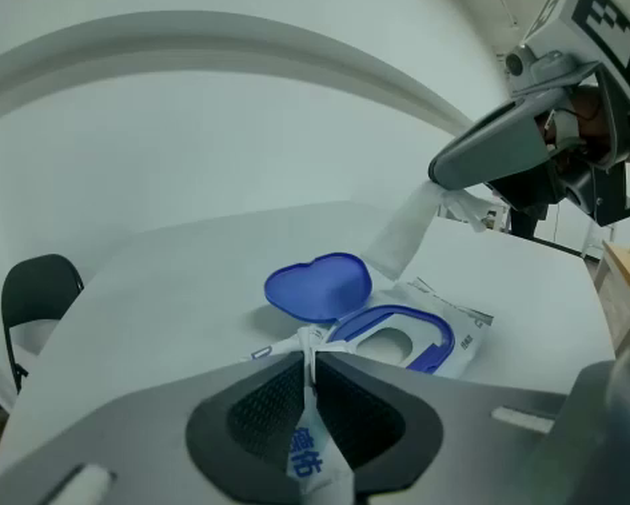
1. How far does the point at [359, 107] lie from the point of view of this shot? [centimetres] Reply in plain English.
The camera sees the point at [359, 107] at a depth of 89.4cm.
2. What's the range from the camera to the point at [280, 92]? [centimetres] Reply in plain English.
From where the picture was taken, the point at [280, 92] is about 67.8cm away.
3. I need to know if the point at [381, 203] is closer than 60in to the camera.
Yes.
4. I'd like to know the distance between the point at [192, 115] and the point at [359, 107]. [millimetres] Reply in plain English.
In the real scene, the point at [192, 115] and the point at [359, 107] are separated by 784mm, point to point.
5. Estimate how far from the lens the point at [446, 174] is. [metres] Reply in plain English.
The point at [446, 174] lies at roughly 0.117m from the camera.
